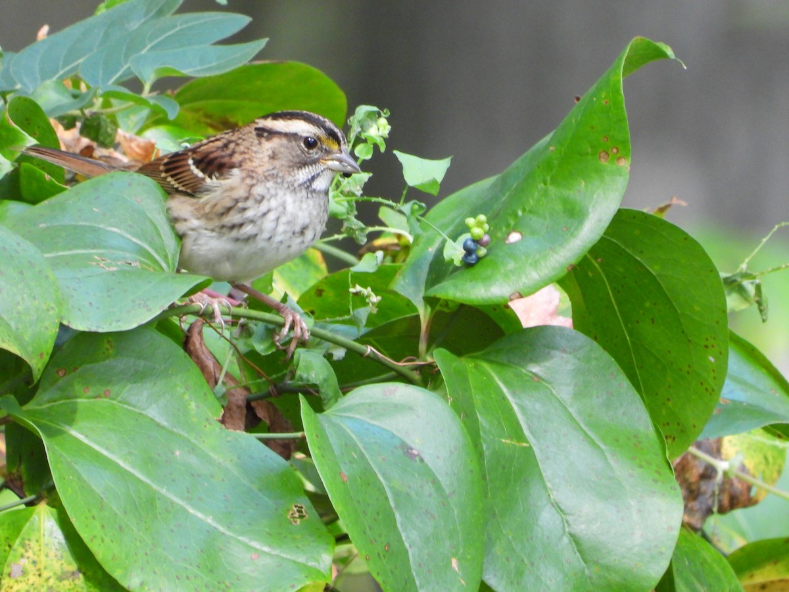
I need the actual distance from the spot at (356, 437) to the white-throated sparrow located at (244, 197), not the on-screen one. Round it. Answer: ~26 cm
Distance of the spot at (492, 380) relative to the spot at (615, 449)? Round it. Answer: ~5 cm
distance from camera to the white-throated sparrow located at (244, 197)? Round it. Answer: ~66 cm
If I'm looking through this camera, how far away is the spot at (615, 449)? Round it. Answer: ~45 cm
